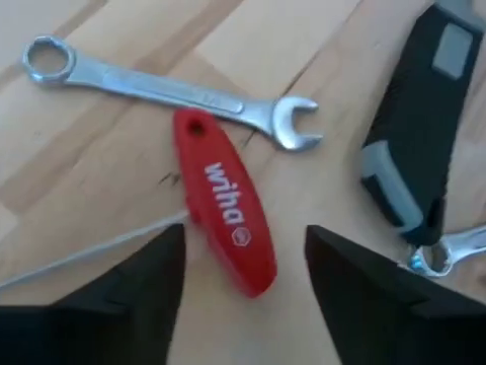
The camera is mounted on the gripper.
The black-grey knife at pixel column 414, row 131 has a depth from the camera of 132 mm.
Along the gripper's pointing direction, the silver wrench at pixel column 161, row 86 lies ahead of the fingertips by 51 mm.
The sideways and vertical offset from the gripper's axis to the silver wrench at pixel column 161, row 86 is 35 mm left and 46 mm up.
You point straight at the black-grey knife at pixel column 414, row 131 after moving 69 mm right and 30 mm up.
